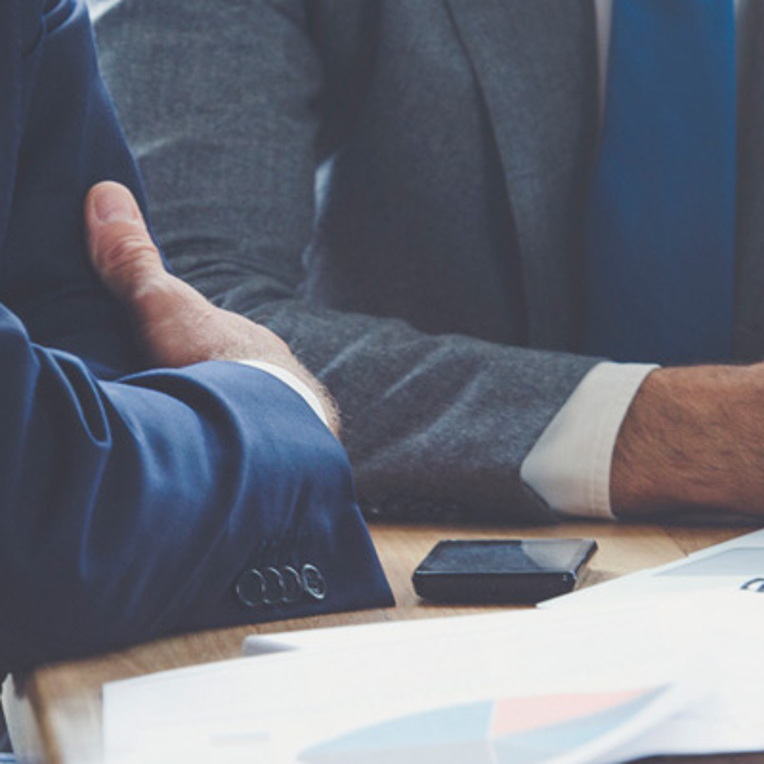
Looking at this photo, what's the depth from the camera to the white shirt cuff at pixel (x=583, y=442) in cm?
137 cm
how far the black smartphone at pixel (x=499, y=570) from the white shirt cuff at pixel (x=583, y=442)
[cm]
24 cm
